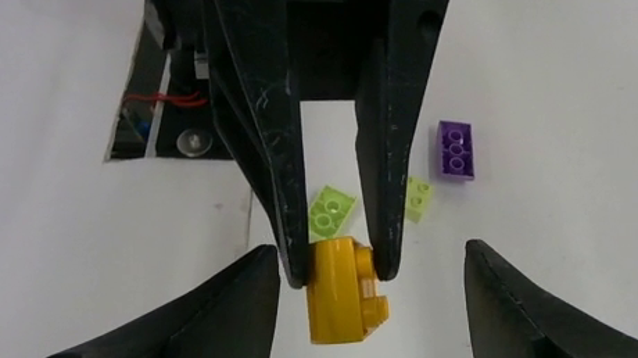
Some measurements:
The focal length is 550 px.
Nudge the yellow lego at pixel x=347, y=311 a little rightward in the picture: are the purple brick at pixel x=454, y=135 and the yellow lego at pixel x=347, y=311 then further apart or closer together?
closer together
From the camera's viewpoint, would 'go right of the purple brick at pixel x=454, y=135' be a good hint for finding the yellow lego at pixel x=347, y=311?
no
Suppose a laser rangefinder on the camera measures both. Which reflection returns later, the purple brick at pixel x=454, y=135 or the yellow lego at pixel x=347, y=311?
the purple brick
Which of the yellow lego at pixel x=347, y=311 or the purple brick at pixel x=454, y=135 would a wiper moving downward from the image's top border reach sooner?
the purple brick
